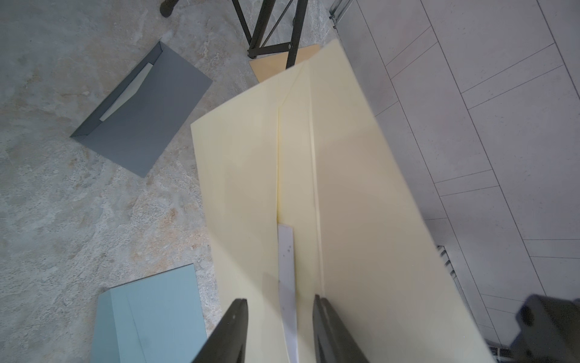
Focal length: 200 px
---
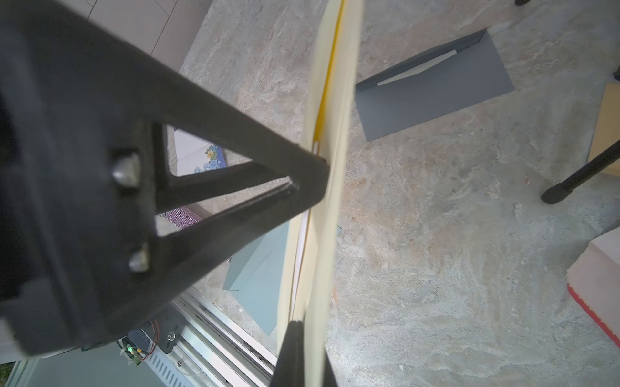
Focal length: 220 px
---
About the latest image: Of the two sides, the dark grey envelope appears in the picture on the right.
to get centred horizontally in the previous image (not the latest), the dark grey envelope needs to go right.
